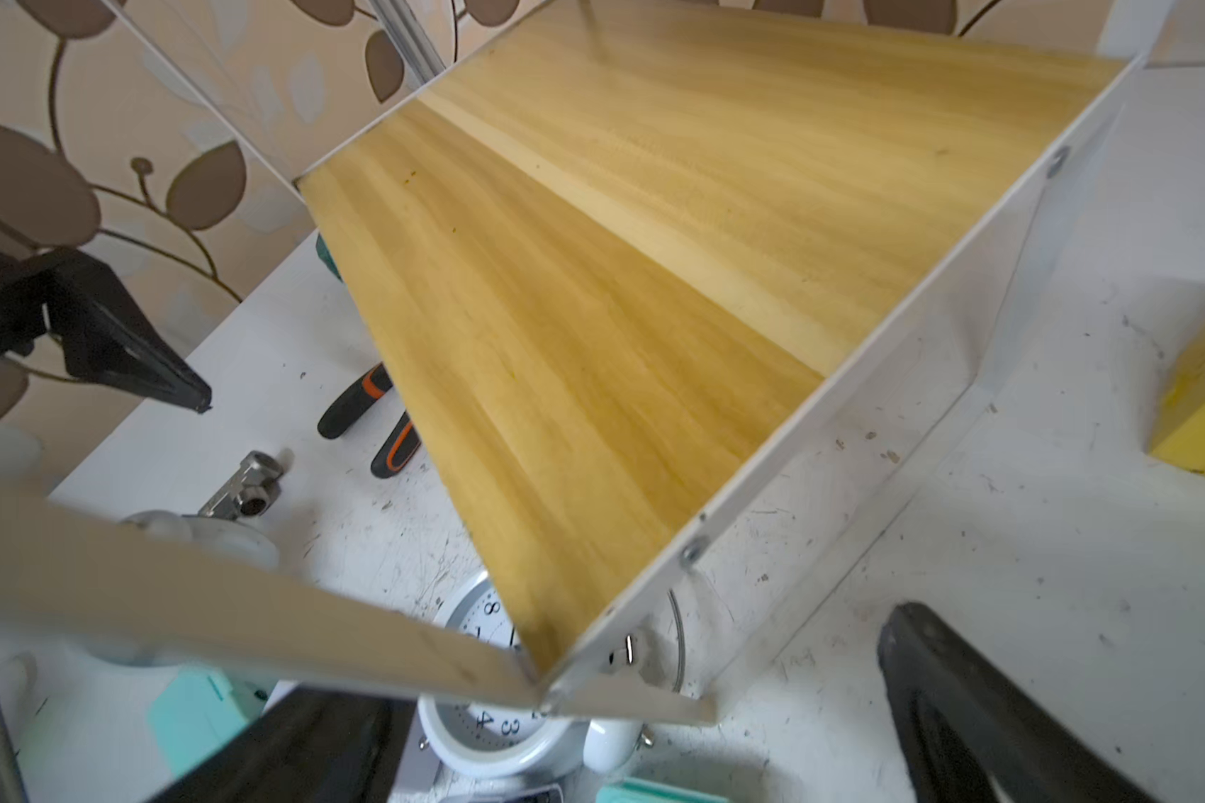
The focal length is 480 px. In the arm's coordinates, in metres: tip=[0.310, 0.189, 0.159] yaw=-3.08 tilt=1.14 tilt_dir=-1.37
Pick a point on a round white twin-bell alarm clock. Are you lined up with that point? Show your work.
Round white twin-bell alarm clock: pixel (492, 742)
Going straight down, the gripper lands at: (745, 708)
Error right in the picture: about -0.103 m
Error up in the picture: about -0.013 m
Picture right, in the arm's axes = (cos(yaw), sin(yaw)) = (cos(-3.08), sin(-3.08)) = (-0.998, -0.062)
Picture up, in the arm's axes = (-sin(yaw), cos(yaw)) = (0.062, -0.998)
Move = error right * picture right + error up * picture up = -0.103 * (-0.998, -0.062) + (-0.013) * (0.062, -0.998) = (0.102, 0.019) m
Target = tip + move = (0.310, 0.189) + (0.102, 0.019) = (0.412, 0.208) m
Length of the move = sqrt(0.102^2 + 0.019^2) = 0.104 m
Lined up (within 0.02 m)? 0.104 >= 0.02, so no
